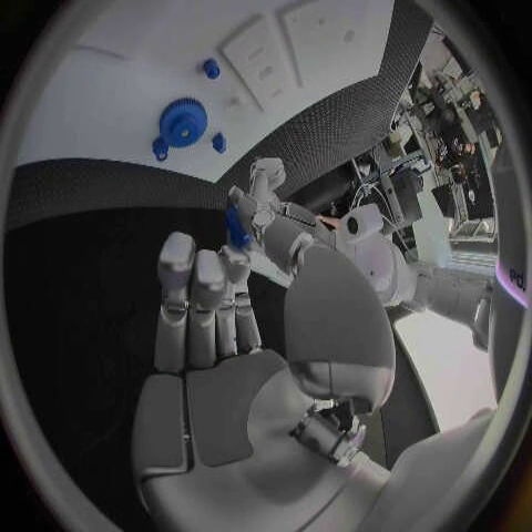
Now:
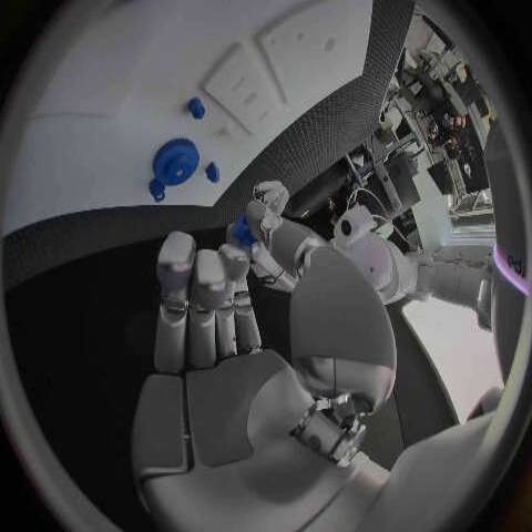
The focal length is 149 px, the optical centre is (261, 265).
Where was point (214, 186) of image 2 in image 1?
[219, 159]
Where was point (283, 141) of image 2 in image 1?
[294, 126]
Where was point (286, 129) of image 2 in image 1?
[298, 114]
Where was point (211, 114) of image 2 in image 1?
[224, 79]
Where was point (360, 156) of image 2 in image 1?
[367, 166]
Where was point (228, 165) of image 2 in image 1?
[236, 139]
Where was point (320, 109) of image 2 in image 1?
[334, 101]
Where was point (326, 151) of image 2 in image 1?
[335, 148]
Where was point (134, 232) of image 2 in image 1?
[132, 194]
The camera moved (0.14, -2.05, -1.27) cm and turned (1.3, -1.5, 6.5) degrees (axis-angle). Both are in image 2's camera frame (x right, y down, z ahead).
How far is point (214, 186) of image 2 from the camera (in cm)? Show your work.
In image 1: (219, 159)
Lens distortion: too large to triangulate
Depth ≈ 27.1 cm
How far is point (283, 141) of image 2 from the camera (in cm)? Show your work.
In image 1: (294, 126)
Lens distortion: too large to triangulate
Depth ≈ 26.3 cm
